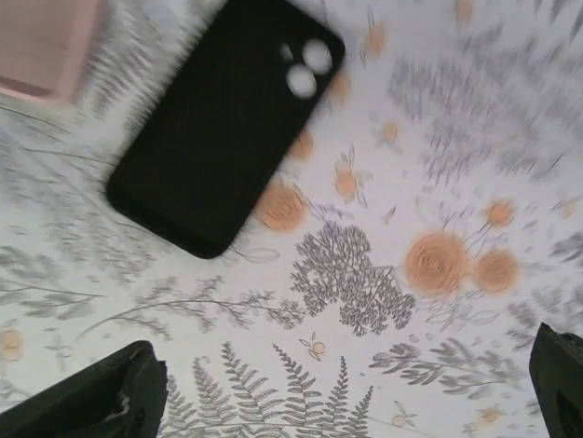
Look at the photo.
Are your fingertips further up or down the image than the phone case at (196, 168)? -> down
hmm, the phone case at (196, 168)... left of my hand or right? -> left
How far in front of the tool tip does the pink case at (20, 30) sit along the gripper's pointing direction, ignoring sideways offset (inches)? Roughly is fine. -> 6 in
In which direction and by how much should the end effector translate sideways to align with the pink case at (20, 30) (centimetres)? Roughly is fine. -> 18 cm to the left
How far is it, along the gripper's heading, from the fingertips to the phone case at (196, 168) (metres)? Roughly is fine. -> 0.14 m
